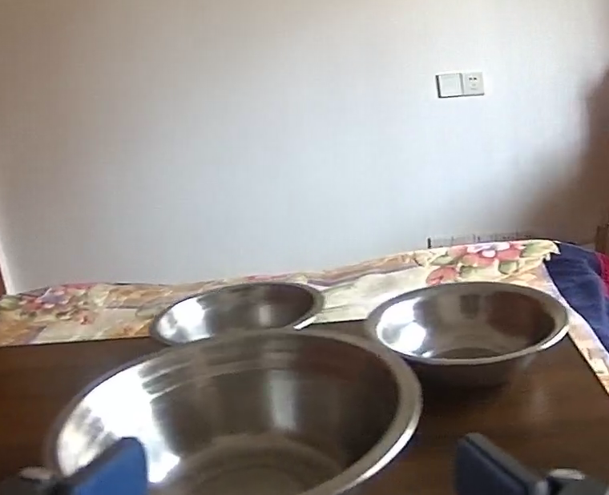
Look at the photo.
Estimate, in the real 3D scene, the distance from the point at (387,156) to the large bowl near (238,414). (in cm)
Looks like 189.1 cm.
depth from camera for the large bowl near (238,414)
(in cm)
The depth is 32.5 cm.
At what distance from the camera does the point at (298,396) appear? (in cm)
31.6 cm or so.
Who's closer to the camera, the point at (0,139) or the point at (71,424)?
The nearer one is the point at (71,424).
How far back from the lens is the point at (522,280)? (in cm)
That's 121.5 cm.
